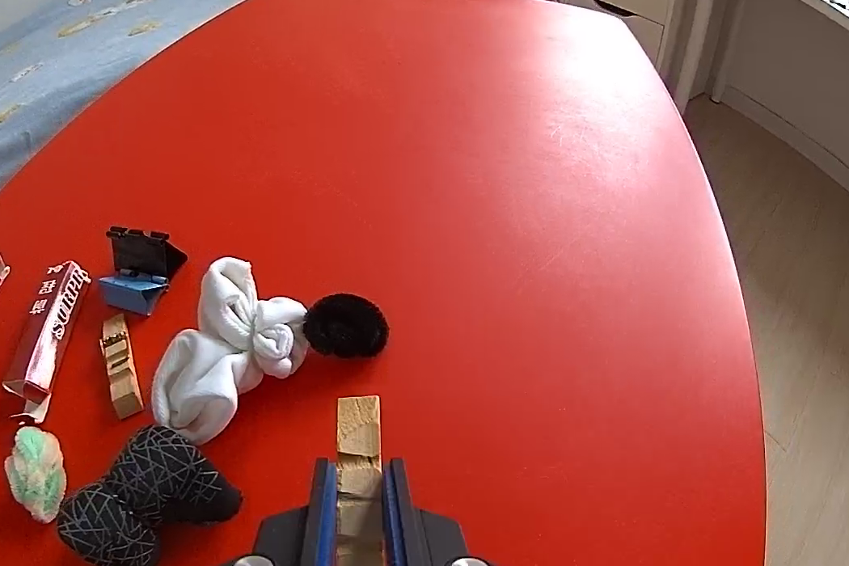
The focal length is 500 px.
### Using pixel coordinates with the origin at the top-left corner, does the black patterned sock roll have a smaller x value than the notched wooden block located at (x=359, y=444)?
yes

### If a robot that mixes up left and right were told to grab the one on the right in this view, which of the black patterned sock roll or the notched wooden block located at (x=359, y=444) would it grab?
the black patterned sock roll

